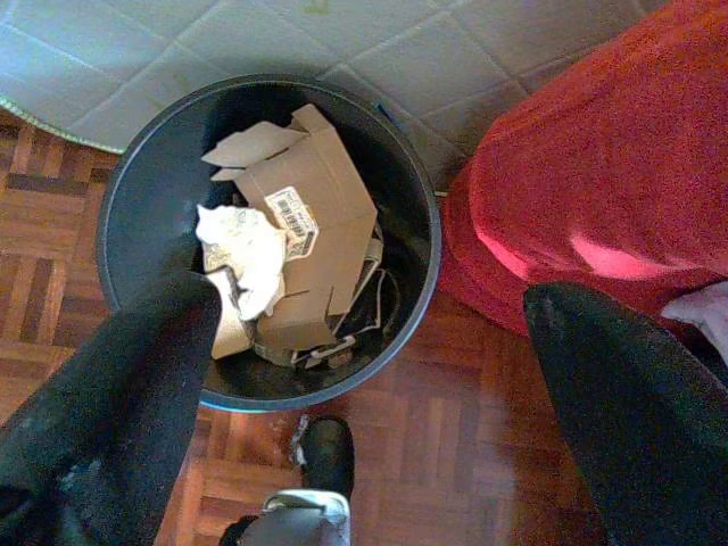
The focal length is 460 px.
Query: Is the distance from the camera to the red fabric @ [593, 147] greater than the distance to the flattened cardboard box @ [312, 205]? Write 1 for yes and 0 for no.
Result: 0
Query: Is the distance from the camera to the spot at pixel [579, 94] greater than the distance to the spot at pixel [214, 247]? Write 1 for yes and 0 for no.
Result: 0
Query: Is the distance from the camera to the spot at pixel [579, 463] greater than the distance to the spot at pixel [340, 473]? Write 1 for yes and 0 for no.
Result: 0
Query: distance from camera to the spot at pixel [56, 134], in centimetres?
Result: 65.9 cm or so.
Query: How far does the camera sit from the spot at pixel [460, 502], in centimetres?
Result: The camera is 63.6 cm from the spot at pixel [460, 502].
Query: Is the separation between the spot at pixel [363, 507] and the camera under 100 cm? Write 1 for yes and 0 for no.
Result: 1
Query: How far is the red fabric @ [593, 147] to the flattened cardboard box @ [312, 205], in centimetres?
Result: Looks like 33.1 cm.
